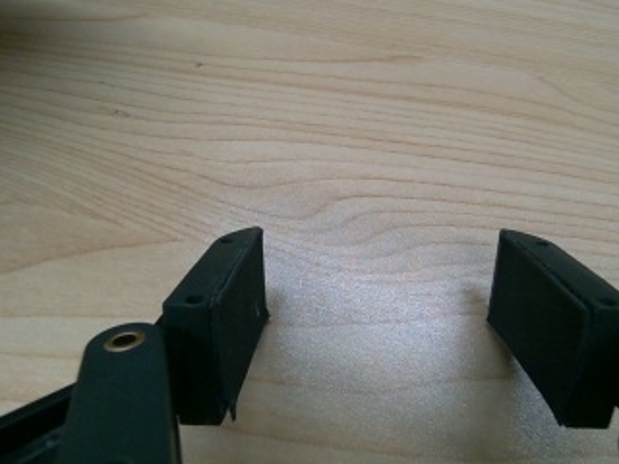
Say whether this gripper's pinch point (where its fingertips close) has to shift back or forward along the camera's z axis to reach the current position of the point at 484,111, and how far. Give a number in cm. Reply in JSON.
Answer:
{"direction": "forward", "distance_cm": 3.0}

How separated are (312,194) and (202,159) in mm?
39

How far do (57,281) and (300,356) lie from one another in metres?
0.070

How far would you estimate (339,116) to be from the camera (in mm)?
144

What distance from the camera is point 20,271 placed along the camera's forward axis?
0.122 m

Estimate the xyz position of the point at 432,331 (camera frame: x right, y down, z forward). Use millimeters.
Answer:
(31, 25, 105)

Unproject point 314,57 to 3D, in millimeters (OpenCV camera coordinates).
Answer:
(2, -67, 160)

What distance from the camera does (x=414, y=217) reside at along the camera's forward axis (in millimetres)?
122

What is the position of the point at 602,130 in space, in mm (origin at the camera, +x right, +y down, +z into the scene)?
(100, -35, 134)

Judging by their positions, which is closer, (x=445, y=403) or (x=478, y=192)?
(x=445, y=403)

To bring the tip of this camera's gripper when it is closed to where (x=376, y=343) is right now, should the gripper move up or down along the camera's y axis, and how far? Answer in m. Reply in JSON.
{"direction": "down", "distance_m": 0.021}

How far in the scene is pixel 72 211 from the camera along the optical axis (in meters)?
0.131

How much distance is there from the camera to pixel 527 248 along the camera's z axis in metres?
0.081

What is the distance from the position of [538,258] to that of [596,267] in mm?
50

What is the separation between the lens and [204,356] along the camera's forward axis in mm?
66

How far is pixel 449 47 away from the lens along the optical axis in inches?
6.27

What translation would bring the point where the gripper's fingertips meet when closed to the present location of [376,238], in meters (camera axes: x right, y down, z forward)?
(0.001, -0.005, 0.008)

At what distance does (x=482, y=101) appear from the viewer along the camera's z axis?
14.4cm

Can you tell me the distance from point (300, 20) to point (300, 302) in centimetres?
12.2

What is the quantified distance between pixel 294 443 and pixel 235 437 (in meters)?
0.014

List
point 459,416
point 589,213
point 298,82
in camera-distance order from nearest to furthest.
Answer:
1. point 459,416
2. point 589,213
3. point 298,82

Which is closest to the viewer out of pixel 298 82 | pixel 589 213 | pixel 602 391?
pixel 602 391

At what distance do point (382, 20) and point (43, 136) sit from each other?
0.435 ft

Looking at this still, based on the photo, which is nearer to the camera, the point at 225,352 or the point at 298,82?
the point at 225,352

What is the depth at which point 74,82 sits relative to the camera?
0.161 meters

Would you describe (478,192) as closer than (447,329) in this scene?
No

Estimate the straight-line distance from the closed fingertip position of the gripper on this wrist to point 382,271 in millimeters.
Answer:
5
